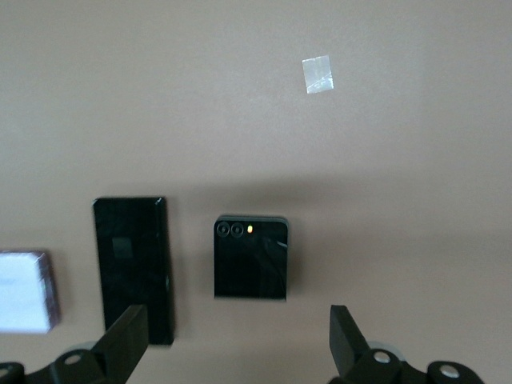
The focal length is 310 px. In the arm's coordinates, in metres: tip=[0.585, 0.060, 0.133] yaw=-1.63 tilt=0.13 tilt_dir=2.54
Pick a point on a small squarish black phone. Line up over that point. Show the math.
Small squarish black phone: at (250, 257)
Spot straight below the gripper: (256, 235)
Gap right in the image ≈ -0.006 m
Gap up in the image ≈ -0.021 m
Image right, in the arm's axes = (cos(yaw), sin(yaw)) = (cos(-1.63), sin(-1.63)) = (-0.059, -0.998)
Image up, in the arm's axes = (-sin(yaw), cos(yaw)) = (0.998, -0.059)
Move = gap right × image right + gap up × image up = -0.006 × (-0.059, -0.998) + (-0.021) × (0.998, -0.059) = (-0.021, 0.007) m
Target = tip + move = (0.585, 0.060) + (-0.021, 0.007) = (0.564, 0.067) m
Length of the move = √((-0.021)² + 0.007²) = 0.022 m
Already lined up (within 0.02 m)? 0.022 ≥ 0.02, so no
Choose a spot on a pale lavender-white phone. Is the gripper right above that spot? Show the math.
Pale lavender-white phone: at (26, 291)
Spot straight below the gripper: (256, 235)
Gap right in the image ≈ -0.242 m
Gap up in the image ≈ -0.063 m
Image right, in the arm's axes = (cos(yaw), sin(yaw)) = (cos(-1.63), sin(-1.63)) = (-0.059, -0.998)
Image up, in the arm's axes = (-sin(yaw), cos(yaw)) = (0.998, -0.059)
Move = gap right × image right + gap up × image up = -0.242 × (-0.059, -0.998) + (-0.063) × (0.998, -0.059) = (-0.049, 0.245) m
Target = tip + move = (0.585, 0.060) + (-0.049, 0.245) = (0.536, 0.305) m
Length of the move = √((-0.049)² + 0.245²) = 0.250 m
Lined up (within 0.02 m)? 0.250 ≥ 0.02, so no
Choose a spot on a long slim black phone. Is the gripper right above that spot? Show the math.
Long slim black phone: at (133, 267)
Spot straight below the gripper: (256, 235)
Gap right in the image ≈ -0.126 m
Gap up in the image ≈ -0.038 m
Image right, in the arm's axes = (cos(yaw), sin(yaw)) = (cos(-1.63), sin(-1.63)) = (-0.059, -0.998)
Image up, in the arm's axes = (-sin(yaw), cos(yaw)) = (0.998, -0.059)
Move = gap right × image right + gap up × image up = -0.126 × (-0.059, -0.998) + (-0.038) × (0.998, -0.059) = (-0.030, 0.128) m
Target = tip + move = (0.585, 0.060) + (-0.030, 0.128) = (0.555, 0.188) m
Length of the move = √((-0.030)² + 0.128²) = 0.131 m
Lined up (within 0.02 m)? 0.131 ≥ 0.02, so no
